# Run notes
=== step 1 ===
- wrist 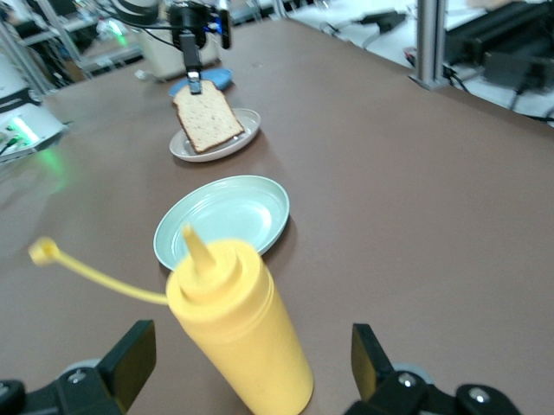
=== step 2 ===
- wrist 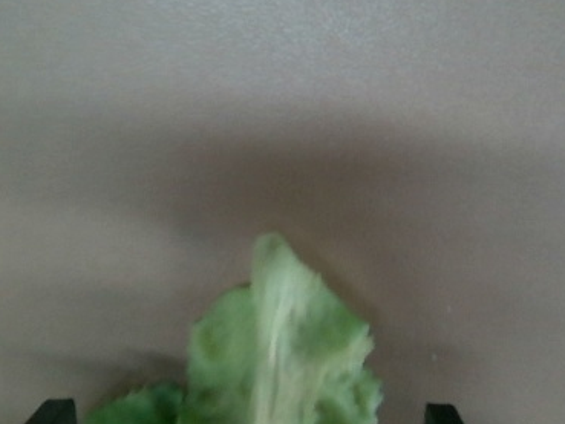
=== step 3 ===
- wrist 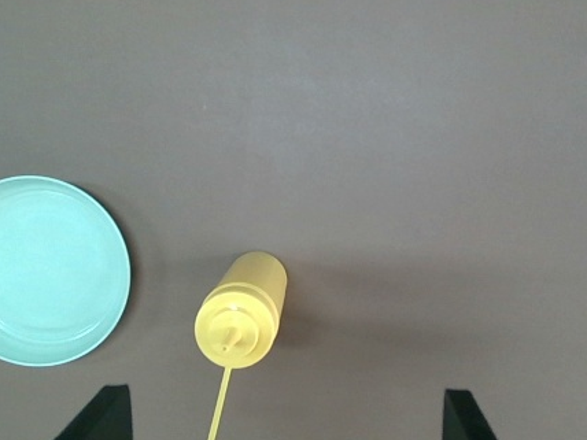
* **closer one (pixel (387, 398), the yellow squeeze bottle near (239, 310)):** yellow squeeze bottle near (239, 310)
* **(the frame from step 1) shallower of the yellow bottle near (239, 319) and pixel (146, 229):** yellow bottle near (239, 319)
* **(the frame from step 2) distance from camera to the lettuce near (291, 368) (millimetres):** 168
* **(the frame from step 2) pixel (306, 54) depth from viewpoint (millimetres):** 165
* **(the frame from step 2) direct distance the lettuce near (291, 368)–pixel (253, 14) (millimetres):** 100
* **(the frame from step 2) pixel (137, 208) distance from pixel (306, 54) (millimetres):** 67
